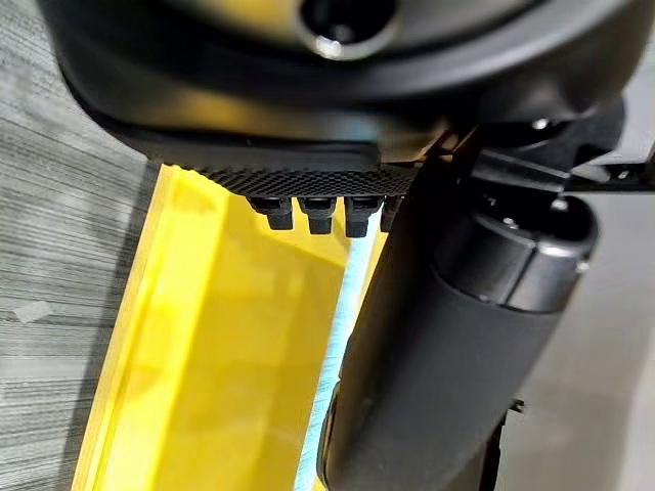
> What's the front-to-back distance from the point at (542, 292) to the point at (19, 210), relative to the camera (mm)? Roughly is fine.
400 millimetres.
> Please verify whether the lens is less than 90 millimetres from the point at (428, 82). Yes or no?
Yes.
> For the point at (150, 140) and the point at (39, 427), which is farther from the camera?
The point at (39, 427).
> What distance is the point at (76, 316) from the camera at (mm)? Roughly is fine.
536 millimetres.
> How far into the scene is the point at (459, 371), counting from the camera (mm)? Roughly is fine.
70 millimetres.
